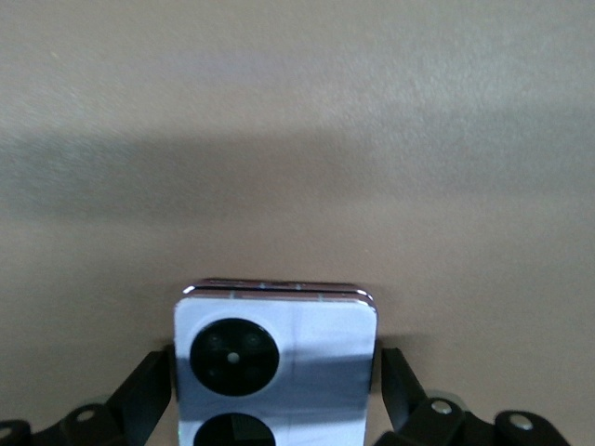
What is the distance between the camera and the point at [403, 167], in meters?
Maybe 0.132 meters.
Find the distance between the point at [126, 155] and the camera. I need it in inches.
Close to 5.1 inches.
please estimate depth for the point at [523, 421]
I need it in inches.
Somewhere near 3.7 inches.
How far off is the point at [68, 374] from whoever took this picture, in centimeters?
14.8 centimeters, roughly.
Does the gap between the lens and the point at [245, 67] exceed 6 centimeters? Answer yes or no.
Yes
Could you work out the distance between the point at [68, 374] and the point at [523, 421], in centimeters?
The distance is about 16.5 centimeters.
